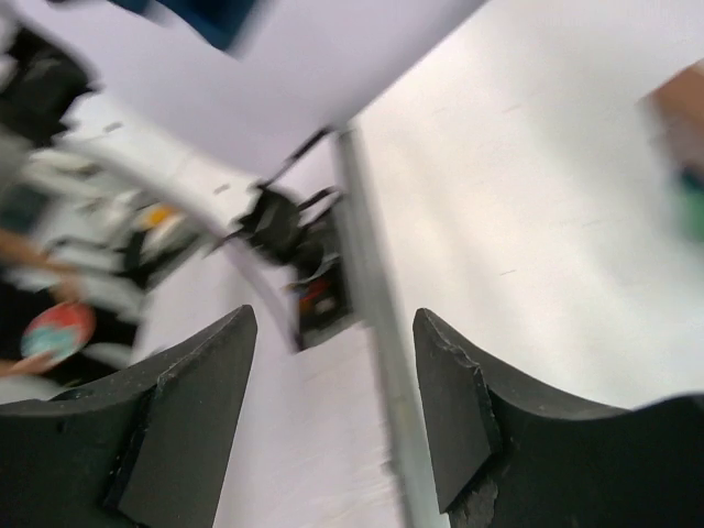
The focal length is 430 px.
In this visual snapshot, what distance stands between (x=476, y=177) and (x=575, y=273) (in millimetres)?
172

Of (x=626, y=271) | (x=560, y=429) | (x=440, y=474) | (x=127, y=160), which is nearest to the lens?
(x=560, y=429)

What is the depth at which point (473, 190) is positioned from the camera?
47.5 centimetres

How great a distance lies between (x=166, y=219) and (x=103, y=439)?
1137mm

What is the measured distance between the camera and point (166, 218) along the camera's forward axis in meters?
1.102

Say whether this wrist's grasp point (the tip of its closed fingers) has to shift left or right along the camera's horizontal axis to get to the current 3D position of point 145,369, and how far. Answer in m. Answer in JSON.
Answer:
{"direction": "left", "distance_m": 0.038}

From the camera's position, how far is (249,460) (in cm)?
52.3

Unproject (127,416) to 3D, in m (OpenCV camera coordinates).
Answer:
(-0.035, 0.023, 0.067)

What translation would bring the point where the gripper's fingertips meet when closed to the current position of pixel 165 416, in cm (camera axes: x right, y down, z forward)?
(-2.9, 1.1, -6.9)

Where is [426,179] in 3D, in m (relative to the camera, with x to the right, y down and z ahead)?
(0.092, -0.113, 0.538)

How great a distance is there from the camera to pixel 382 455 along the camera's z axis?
40.0 centimetres

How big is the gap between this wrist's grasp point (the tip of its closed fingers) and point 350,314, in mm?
373

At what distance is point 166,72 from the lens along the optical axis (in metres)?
0.688

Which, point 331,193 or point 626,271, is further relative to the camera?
point 331,193

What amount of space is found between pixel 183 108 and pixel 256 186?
1.095 feet

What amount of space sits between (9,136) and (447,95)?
1.649ft

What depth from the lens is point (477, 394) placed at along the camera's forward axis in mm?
78

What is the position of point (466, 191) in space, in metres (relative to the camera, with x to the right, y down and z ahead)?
(0.128, -0.088, 0.481)

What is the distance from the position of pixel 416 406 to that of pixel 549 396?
0.345m

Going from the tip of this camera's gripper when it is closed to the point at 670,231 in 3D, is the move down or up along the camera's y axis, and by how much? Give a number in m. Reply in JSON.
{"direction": "up", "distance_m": 0.046}

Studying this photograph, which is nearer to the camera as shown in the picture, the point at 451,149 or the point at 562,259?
the point at 562,259

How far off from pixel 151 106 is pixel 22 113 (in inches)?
14.18

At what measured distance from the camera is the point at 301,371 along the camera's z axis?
533mm

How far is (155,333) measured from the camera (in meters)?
0.904

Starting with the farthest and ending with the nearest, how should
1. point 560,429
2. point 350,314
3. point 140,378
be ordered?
point 350,314 > point 140,378 > point 560,429

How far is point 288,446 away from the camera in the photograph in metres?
0.489

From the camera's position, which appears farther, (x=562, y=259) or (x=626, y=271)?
(x=562, y=259)
